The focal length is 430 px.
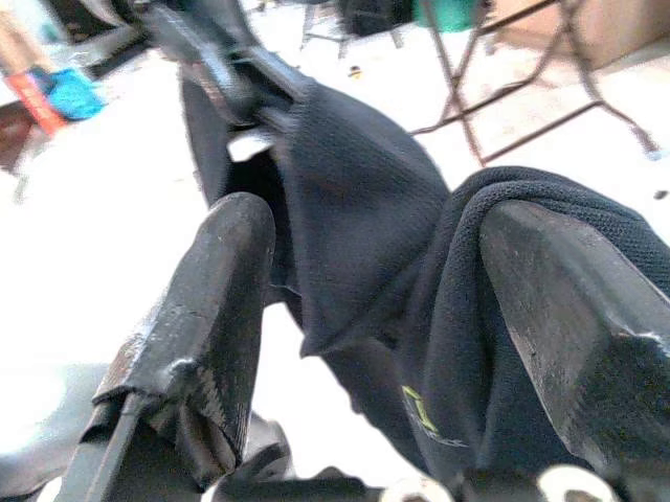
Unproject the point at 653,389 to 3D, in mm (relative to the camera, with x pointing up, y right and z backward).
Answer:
(-19, 41, -56)

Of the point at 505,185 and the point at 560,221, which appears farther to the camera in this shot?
the point at 505,185

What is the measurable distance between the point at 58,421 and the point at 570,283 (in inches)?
12.75

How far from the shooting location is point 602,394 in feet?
0.20

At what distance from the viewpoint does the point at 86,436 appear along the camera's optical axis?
60mm

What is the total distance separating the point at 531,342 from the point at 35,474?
32.9 centimetres

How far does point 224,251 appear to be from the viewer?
0.07m

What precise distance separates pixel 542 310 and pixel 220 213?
0.06 m

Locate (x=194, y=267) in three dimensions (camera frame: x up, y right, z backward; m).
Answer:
(-0.003, -0.022, -0.066)

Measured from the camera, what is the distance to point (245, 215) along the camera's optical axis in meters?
0.08

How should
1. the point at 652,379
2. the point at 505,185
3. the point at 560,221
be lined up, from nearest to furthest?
the point at 652,379 → the point at 560,221 → the point at 505,185

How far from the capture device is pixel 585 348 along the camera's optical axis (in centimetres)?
6.2

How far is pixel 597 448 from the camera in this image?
64 mm

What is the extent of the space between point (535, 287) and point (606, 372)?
1.9cm

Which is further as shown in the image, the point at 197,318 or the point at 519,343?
the point at 519,343

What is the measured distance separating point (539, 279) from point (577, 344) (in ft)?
0.04

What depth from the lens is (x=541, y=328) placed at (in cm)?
7.3

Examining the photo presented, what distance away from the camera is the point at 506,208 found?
0.303ft

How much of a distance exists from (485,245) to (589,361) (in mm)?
40

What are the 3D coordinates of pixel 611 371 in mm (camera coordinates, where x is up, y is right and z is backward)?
(-18, 38, -59)

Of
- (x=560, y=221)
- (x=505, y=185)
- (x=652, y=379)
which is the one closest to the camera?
(x=652, y=379)

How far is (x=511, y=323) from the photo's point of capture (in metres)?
0.09
